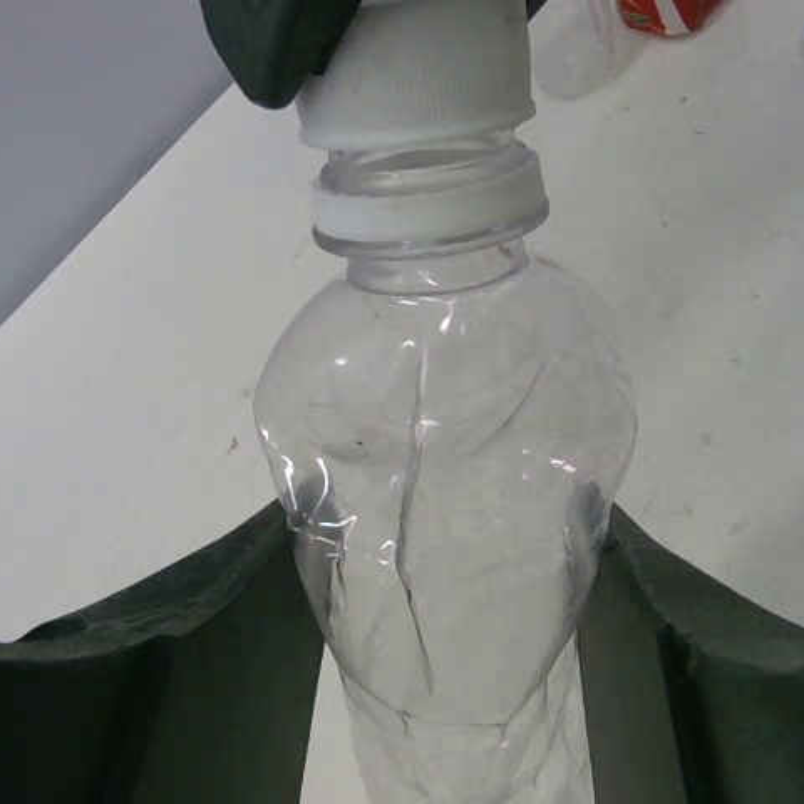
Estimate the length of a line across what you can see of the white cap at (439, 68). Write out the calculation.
True span ≈ 2.5 cm
Opposite edges: (311, 79), (528, 62)
Apparent span = √((528 - 311)² + (79 - 62)²) = 218 px
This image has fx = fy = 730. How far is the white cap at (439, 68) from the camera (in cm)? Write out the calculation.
Distance = focal length · true span / apparent span = 730 · 2.5 / 218 = 8.4 cm
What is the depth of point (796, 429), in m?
0.337
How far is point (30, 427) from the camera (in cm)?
52.8
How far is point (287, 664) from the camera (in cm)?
10.7
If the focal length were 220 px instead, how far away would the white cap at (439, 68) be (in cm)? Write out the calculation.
Distance = focal length · true span / apparent span = 220 · 2.5 / 218 = 2.5 cm
